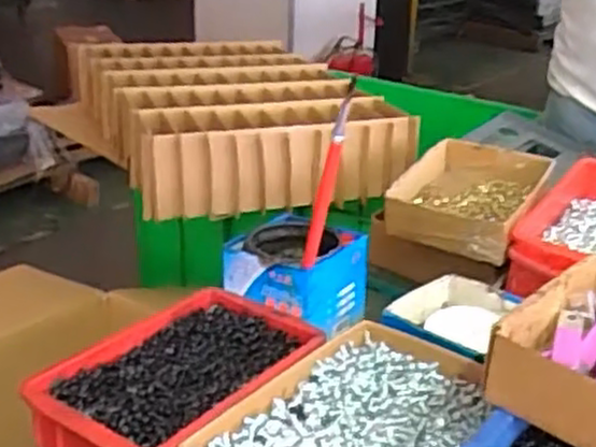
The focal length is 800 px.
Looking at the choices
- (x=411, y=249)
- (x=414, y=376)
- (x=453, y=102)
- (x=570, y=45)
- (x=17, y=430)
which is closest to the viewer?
(x=414, y=376)

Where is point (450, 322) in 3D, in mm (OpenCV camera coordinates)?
(143, 94, 750)

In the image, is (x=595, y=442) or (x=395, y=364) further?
(x=395, y=364)

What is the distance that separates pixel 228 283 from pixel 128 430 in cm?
19.0

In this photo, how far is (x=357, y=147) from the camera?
961 millimetres

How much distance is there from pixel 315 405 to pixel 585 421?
0.687 ft

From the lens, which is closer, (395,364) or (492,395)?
(492,395)

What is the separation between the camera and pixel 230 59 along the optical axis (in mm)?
1215

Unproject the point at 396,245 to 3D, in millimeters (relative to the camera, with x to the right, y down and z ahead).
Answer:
(108, 24, 873)

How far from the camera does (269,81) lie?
115.6 cm

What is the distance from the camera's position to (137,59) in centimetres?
126.2

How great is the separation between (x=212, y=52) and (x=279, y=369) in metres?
0.756

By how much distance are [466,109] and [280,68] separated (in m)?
0.524

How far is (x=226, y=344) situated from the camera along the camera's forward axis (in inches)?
26.39

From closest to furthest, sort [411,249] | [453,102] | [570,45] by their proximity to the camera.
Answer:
1. [411,249]
2. [570,45]
3. [453,102]

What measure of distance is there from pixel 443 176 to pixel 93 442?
0.538 metres

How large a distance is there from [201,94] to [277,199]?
0.233 m

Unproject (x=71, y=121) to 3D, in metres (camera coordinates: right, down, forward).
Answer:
(-0.337, -0.154, 1.262)

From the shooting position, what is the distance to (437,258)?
2.787 ft

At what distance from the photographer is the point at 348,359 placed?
0.649m

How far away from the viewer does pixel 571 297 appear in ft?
1.942

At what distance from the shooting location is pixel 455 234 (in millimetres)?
765

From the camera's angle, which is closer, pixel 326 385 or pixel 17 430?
pixel 326 385
